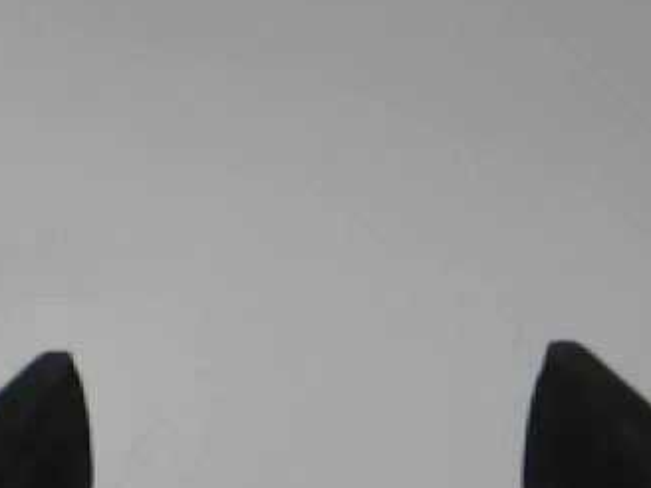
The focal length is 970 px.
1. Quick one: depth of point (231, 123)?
13.9 inches
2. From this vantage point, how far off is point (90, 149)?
13.5 inches
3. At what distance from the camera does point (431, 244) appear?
13.2 inches
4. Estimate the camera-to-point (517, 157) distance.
13.9 inches
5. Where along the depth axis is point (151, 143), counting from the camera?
13.7 inches
